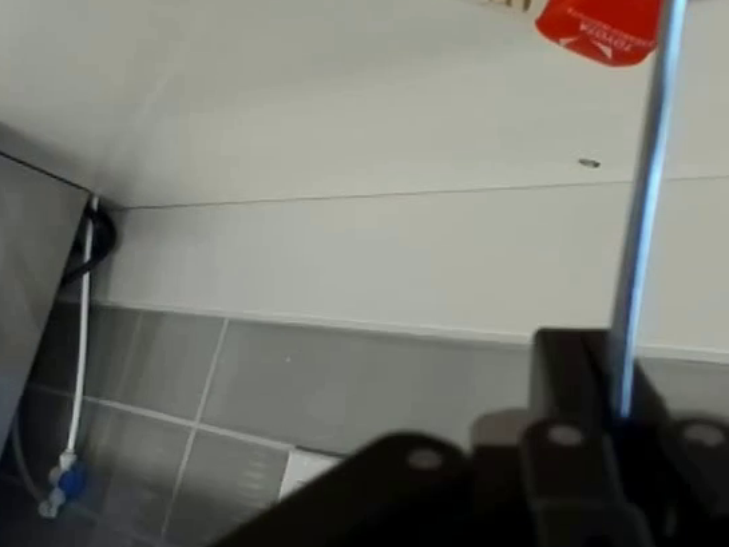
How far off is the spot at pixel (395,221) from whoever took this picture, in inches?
30 inches
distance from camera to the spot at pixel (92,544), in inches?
38 inches
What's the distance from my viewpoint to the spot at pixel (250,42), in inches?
22 inches
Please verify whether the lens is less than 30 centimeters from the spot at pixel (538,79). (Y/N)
N
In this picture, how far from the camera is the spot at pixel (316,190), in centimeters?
81 centimeters
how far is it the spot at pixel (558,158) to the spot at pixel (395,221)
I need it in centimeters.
19 centimeters
